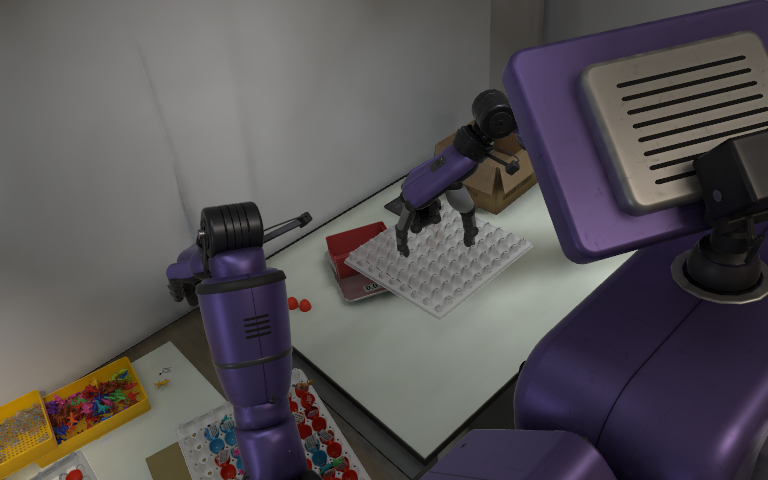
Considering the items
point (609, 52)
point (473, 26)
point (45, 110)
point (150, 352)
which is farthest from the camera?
point (473, 26)

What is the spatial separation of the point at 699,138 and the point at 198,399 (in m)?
1.15

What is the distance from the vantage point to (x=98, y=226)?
135.3 centimetres

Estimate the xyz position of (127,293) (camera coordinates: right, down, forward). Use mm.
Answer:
(-601, 125, 1471)

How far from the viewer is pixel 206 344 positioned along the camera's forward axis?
1.53 metres

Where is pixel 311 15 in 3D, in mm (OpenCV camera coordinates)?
(-174, -540, 1508)

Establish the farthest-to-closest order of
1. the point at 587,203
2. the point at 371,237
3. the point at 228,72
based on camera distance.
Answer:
the point at 371,237 > the point at 228,72 > the point at 587,203

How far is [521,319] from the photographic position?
1.47 m

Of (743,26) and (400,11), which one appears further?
(400,11)

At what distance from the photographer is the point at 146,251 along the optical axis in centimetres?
146.0

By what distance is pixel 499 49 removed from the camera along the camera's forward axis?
212.6 cm

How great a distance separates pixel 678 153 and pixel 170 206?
1.14 m

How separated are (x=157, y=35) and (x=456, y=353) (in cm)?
92.4

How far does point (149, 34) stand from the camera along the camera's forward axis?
126.2cm

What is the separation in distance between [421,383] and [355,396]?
144mm

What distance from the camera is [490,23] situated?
2.04m

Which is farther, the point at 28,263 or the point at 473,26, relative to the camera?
the point at 473,26

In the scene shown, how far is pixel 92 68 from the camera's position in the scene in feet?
3.97

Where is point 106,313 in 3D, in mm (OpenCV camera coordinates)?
(-642, 170, 1452)

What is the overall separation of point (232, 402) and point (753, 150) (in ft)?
2.55

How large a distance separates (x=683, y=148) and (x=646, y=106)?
0.06m

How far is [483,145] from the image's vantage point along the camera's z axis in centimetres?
132.9
